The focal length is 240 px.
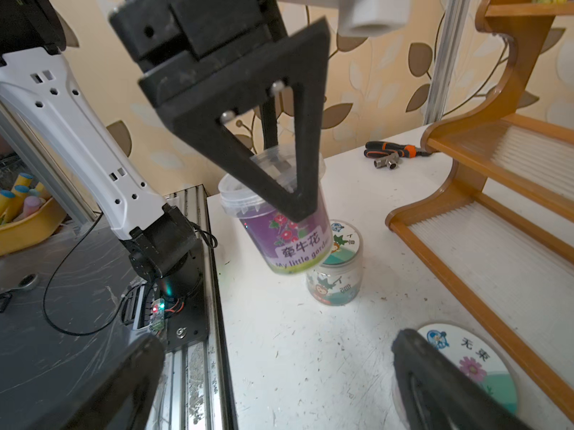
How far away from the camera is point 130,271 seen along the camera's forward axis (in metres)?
0.458

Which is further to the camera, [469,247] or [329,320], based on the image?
[469,247]

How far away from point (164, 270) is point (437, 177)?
0.560 metres

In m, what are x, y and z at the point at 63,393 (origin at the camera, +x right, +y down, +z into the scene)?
(-0.303, 0.226, 0.312)

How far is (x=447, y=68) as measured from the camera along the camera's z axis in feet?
2.169

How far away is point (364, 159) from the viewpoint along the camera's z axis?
25.20 inches

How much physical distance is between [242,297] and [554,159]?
0.431m

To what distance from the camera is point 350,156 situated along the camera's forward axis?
0.662 metres

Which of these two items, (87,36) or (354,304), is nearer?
(354,304)

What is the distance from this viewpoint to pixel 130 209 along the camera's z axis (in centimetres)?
29.0

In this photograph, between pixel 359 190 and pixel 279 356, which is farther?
pixel 359 190

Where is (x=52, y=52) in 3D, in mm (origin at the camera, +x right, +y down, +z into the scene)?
(-251, -161, 238)

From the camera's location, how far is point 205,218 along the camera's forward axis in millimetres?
553

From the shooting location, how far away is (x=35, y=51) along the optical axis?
22.7 centimetres

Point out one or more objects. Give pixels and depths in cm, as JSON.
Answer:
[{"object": "purple flower label", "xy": [290, 238], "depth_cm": 14.3}]

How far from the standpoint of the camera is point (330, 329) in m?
0.337

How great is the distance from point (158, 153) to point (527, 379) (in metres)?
0.737

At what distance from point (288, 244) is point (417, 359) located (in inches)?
3.12
